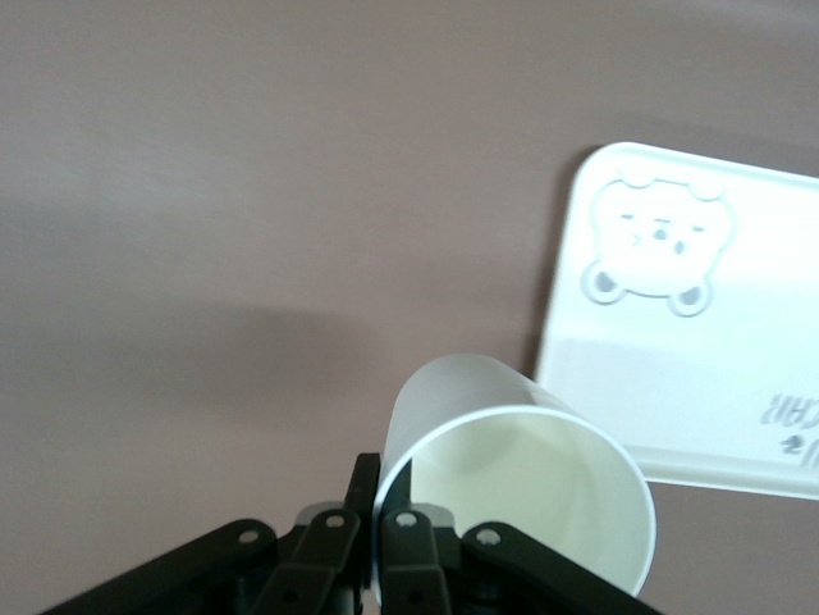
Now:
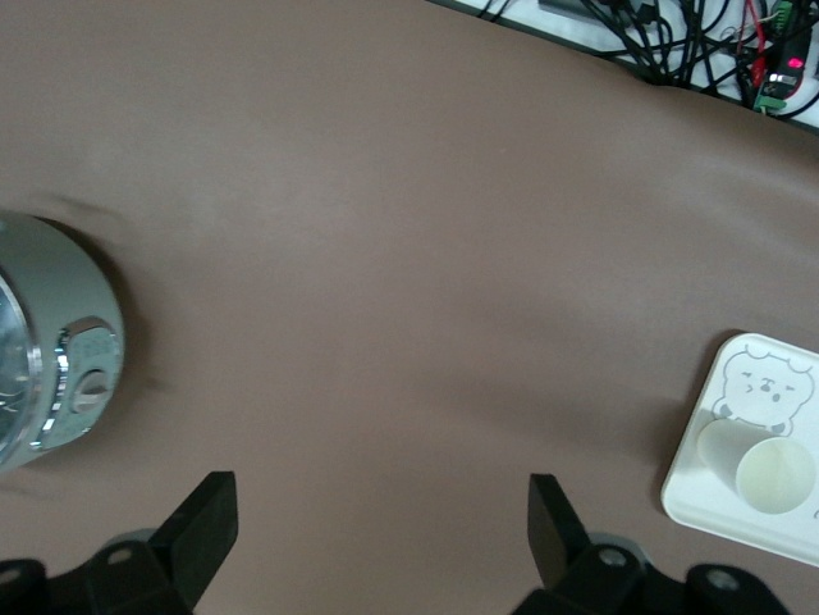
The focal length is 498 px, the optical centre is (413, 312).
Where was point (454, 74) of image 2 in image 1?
out of view
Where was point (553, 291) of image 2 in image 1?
[279, 126]
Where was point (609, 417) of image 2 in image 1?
[421, 324]
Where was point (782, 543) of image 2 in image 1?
[721, 471]
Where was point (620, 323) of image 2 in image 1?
[405, 164]
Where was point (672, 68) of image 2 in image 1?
out of view
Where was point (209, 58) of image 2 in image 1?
out of view
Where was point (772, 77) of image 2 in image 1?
out of view
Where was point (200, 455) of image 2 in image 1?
out of view
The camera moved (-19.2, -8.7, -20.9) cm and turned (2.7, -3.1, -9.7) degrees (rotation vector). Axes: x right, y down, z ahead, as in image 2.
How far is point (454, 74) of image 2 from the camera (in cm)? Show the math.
Same point in image 1: out of view, so can't triangulate
Estimated depth ≈ 49.3 cm
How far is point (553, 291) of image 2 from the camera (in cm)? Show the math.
Same point in image 1: (279, 126)
Lens distortion: small
Corrected for the turn = (279, 126) rotated by (-2.7, 3.1, 9.7) degrees = (340, 137)
Disparity in x = 340 - 553 = -213 px
Pixels from centre = 340 - 413 = -73 px
Depth = (focal length * move right - pixels from centre * move ahead) / disparity = (498 * (-19.2) - (-73) * (-20.9)) / (-213) = (-9561.6 - 1525.7) / (-213) = -11087.3 / (-213) = 52.1 cm
